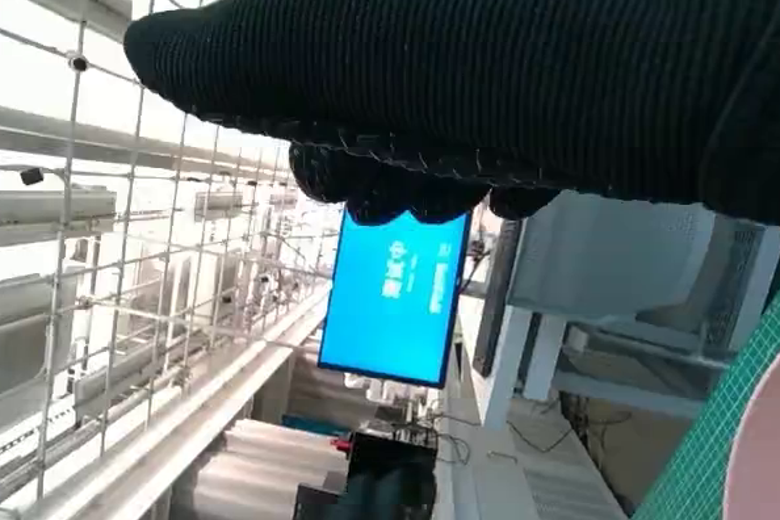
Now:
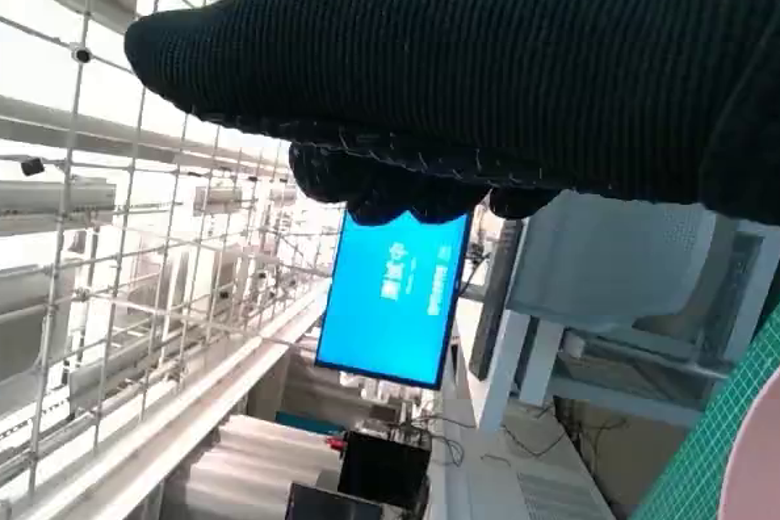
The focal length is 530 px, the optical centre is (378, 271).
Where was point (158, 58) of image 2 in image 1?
on the gripper
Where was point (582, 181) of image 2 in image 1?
on the gripper
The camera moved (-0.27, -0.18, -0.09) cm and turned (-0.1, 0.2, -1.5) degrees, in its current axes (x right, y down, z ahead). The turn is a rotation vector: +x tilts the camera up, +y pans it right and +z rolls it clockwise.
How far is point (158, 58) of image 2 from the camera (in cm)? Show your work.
Same point in image 1: it moves with the camera, so can't triangulate
Estimated depth ≈ 7.6 cm
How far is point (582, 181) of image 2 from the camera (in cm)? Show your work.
Same point in image 1: it moves with the camera, so can't triangulate
Estimated depth ≈ 6.3 cm
